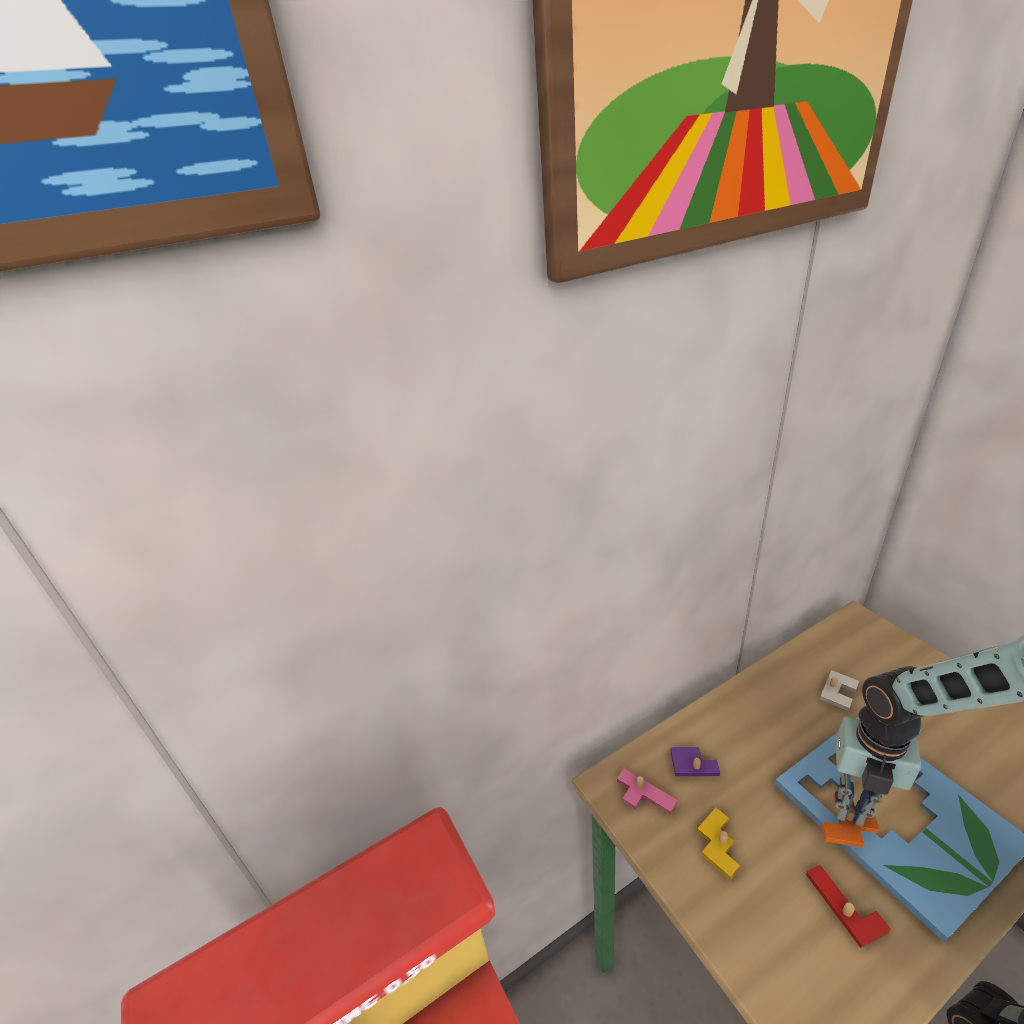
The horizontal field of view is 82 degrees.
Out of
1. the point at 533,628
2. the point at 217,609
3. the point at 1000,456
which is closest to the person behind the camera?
the point at 217,609

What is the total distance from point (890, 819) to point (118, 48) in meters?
1.394

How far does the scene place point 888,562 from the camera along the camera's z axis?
151.5 centimetres

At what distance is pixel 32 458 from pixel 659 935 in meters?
1.830

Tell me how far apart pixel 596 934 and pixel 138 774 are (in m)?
1.260

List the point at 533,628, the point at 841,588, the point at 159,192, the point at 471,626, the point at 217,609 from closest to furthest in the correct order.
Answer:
the point at 159,192
the point at 217,609
the point at 471,626
the point at 533,628
the point at 841,588

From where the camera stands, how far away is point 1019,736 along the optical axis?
3.706ft

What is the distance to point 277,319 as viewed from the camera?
552 mm

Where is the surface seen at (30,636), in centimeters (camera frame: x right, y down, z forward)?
(-46.2, 11.9, 56.4)

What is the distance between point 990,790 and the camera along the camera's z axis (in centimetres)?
105.0

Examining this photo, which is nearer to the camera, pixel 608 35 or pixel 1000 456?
pixel 608 35

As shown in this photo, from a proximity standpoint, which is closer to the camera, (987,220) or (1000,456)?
(987,220)

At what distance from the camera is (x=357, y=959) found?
508 millimetres

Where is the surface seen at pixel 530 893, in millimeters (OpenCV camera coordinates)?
(43, 883, 1363)

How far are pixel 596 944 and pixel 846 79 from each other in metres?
1.831

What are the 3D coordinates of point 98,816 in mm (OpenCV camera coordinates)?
(-484, 357, 689)

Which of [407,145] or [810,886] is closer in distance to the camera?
[407,145]

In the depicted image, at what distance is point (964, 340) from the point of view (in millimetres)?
1195

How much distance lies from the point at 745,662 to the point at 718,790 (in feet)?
1.278

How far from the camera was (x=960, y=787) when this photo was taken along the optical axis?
104.0cm

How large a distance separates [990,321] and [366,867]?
4.631 ft

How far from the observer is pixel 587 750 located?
1206mm

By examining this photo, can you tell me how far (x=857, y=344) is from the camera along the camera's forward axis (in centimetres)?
105.8
